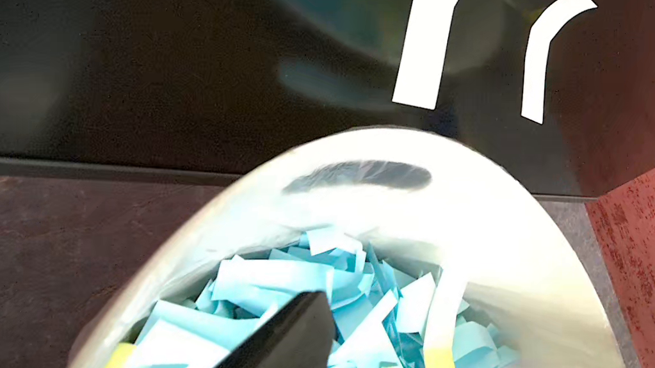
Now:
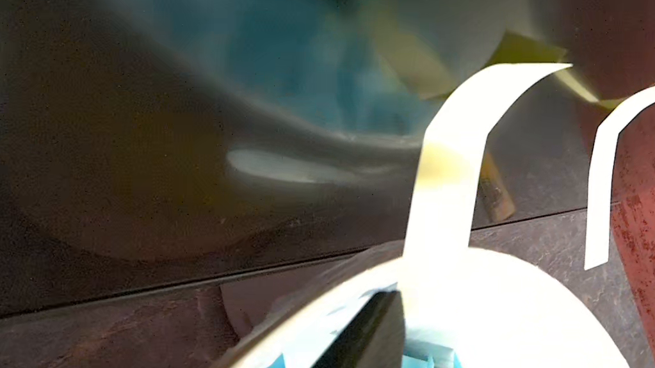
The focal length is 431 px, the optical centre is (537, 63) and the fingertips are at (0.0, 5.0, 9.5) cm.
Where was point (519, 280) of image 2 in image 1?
[478, 174]
